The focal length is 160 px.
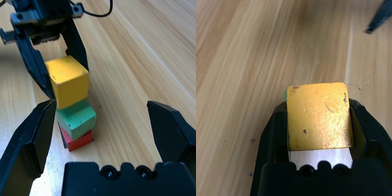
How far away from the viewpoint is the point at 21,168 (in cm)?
7.3

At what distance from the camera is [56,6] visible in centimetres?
16.8

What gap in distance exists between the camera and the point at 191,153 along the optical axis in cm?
8.4

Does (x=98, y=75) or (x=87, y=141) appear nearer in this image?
(x=87, y=141)

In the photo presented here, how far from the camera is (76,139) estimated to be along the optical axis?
23.4cm

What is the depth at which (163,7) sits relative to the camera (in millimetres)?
541

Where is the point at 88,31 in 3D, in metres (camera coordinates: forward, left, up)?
(0.443, 0.026, 0.182)

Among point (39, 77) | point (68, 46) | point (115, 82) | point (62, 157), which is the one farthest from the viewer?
point (115, 82)

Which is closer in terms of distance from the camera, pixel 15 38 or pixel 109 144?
pixel 15 38

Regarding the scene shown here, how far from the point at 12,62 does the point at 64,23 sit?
0.236m

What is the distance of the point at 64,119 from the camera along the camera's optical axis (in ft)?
0.686

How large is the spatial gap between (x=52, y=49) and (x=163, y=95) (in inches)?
11.03

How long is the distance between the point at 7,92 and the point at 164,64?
0.355 metres

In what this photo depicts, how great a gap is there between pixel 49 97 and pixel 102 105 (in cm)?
14.7

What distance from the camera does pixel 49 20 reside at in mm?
168

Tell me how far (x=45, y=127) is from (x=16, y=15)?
12.2cm

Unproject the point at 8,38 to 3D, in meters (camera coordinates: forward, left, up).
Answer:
(0.167, 0.096, 0.065)

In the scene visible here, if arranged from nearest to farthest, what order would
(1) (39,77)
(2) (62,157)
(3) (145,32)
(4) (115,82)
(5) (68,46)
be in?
1. (1) (39,77)
2. (5) (68,46)
3. (2) (62,157)
4. (4) (115,82)
5. (3) (145,32)

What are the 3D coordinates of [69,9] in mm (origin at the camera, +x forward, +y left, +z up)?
(177, 32, 98)

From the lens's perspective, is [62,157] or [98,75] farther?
[98,75]

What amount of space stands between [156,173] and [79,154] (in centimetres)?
20.8

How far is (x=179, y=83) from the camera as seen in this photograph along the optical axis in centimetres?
35.8

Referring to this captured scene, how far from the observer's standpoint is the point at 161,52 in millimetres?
415
